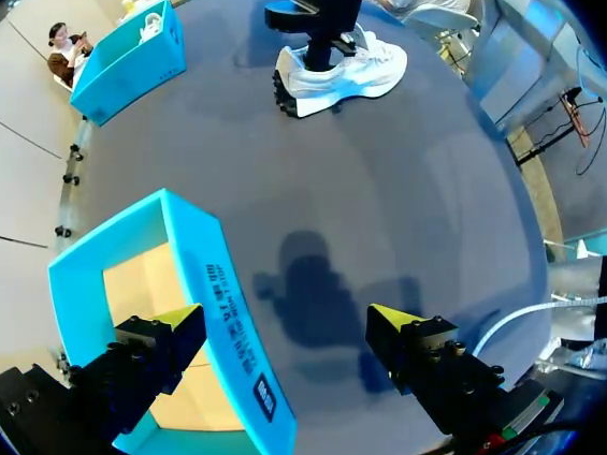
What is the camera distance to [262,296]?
31.2cm

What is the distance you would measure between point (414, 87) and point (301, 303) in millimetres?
474

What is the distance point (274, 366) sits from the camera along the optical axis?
0.959ft

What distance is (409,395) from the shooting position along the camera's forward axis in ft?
0.900

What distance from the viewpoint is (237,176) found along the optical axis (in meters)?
0.346

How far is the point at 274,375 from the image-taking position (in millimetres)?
289

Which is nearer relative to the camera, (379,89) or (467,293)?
(467,293)

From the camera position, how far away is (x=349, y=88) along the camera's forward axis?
332 mm

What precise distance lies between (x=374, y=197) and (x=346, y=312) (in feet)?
0.574

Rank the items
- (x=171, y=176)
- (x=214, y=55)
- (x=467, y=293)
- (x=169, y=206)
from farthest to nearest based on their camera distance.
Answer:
(x=214, y=55), (x=171, y=176), (x=467, y=293), (x=169, y=206)

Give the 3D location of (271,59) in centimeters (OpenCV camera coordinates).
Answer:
(-6.4, -36.9, 39.6)

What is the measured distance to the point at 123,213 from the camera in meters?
0.193

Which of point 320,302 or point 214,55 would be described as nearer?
point 320,302

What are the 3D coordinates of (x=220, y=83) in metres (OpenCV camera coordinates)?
(-0.170, -0.306, 0.387)

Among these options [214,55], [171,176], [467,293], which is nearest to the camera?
[467,293]

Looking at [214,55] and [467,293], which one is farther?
[214,55]

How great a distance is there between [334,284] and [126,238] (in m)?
0.302

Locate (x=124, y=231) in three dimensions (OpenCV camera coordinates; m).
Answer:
(-0.223, 0.006, 0.220)

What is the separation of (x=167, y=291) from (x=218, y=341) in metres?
0.186

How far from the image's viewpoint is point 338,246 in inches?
12.71

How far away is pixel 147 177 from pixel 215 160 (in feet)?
0.489

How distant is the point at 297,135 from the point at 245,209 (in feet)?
0.490

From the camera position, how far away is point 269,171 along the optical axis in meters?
0.346
